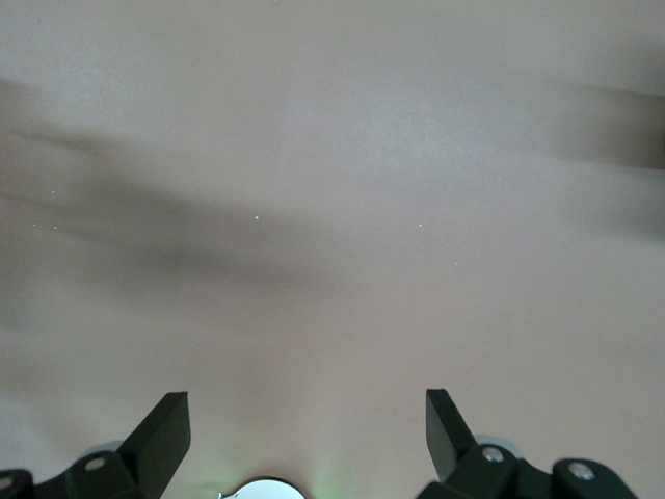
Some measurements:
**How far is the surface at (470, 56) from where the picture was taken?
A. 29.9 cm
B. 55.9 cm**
B. 55.9 cm

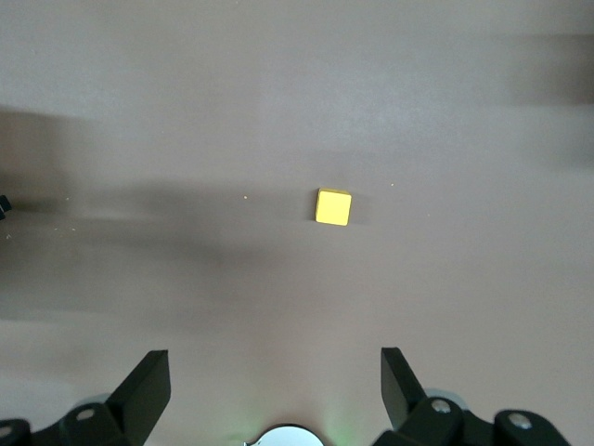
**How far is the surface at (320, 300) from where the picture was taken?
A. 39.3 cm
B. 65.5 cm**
B. 65.5 cm

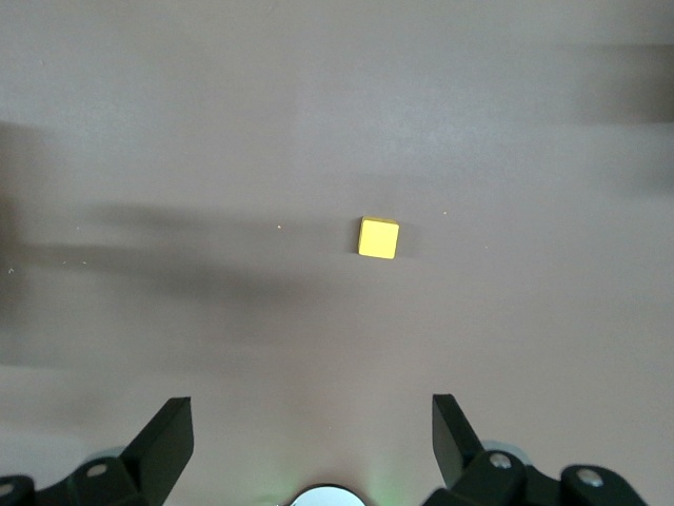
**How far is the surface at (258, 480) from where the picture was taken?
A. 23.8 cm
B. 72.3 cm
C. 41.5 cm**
B. 72.3 cm

